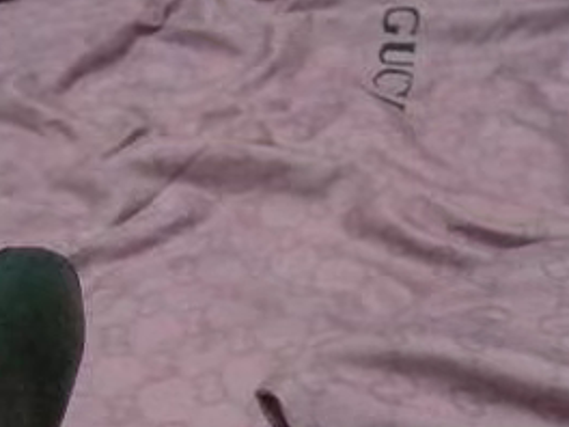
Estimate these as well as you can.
Distance of point (188,335) from the lens?
A) 51.4 cm
B) 35.7 cm
=> B) 35.7 cm
Distance of point (417,387) from the lens?
A) 28.7 cm
B) 54.6 cm
C) 103.7 cm
D) 196.9 cm
=> A) 28.7 cm
Distance of point (442,126) from the lens?
A) 72.9 cm
B) 48.9 cm
C) 32.8 cm
D) 108.7 cm
=> B) 48.9 cm
Distance of point (423,186) from the lens?
A) 96.5 cm
B) 65.2 cm
C) 142.8 cm
D) 44.0 cm
=> D) 44.0 cm
Distance of point (5,89) from the lens?
A) 51.1 cm
B) 88.0 cm
C) 151.4 cm
D) 260.6 cm
=> A) 51.1 cm
Distance of point (261,337) from the lens?
A) 17.0 cm
B) 35.6 cm
C) 8.1 cm
=> B) 35.6 cm
